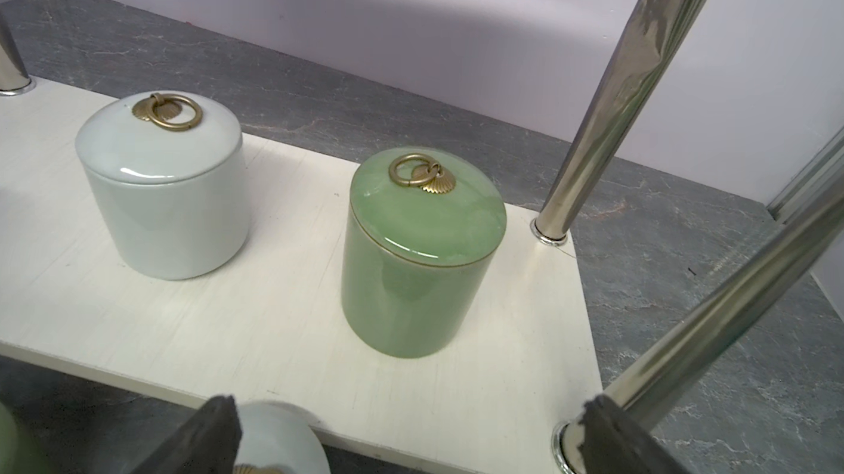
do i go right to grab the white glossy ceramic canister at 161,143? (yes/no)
no
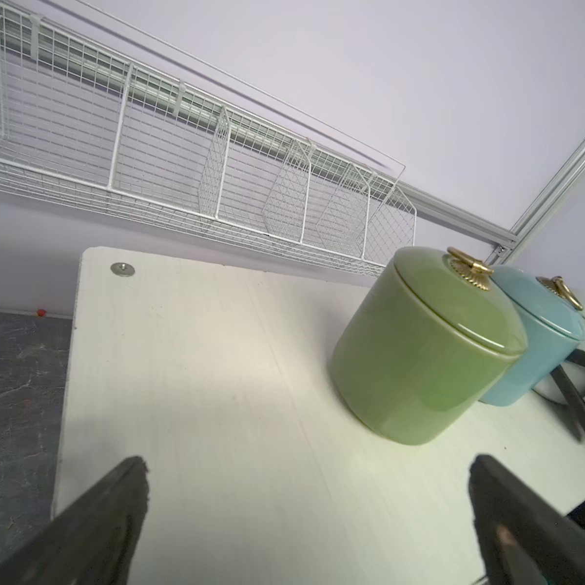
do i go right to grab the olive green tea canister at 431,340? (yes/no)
yes
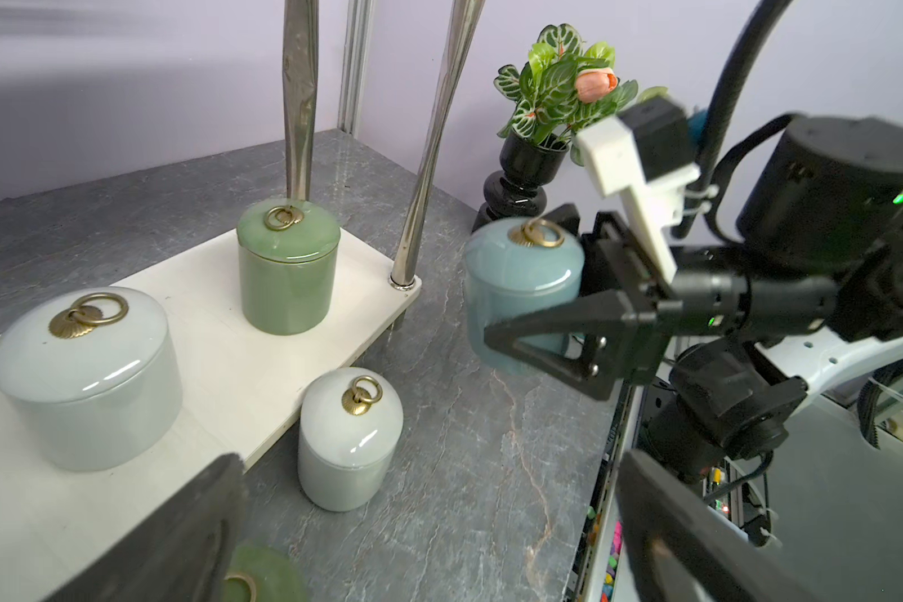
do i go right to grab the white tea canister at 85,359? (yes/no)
no
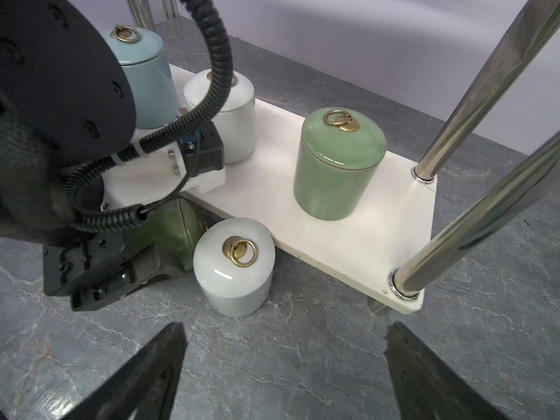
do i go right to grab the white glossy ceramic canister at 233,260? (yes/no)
no
